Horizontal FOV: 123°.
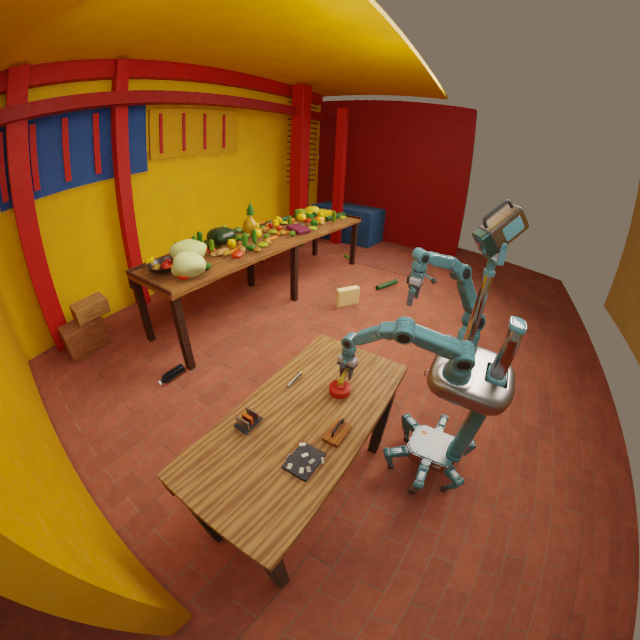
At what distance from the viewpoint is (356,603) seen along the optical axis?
1114 millimetres

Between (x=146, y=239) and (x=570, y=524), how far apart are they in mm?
5706

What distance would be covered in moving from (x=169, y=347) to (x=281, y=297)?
1.711m

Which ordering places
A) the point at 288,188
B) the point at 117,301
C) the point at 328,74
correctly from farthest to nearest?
the point at 288,188 > the point at 328,74 > the point at 117,301

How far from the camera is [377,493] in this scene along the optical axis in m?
1.769

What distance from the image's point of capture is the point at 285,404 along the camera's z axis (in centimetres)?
140.5

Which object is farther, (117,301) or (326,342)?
(117,301)

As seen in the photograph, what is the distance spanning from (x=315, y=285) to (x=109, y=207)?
321.4cm

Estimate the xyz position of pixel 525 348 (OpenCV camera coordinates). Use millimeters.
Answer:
(2702, 375, 3280)

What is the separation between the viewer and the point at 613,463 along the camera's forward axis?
1.631 metres

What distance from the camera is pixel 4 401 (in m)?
0.785

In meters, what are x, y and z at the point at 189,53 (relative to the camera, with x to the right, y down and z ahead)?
(-1.688, -3.448, 2.507)

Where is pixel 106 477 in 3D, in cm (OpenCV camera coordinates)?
(-159.2, 117.4, 161.1)

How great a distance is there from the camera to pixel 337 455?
116.5cm

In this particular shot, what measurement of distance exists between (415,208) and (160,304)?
550.1 centimetres

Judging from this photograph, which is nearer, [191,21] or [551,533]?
[551,533]

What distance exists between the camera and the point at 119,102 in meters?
2.262

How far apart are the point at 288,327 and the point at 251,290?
115.5cm

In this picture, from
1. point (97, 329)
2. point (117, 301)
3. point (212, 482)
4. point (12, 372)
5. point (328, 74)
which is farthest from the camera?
point (328, 74)

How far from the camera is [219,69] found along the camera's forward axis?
10.915ft

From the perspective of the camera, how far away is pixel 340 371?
1.527m

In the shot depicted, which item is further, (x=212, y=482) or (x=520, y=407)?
(x=520, y=407)

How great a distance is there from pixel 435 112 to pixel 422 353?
5222 mm
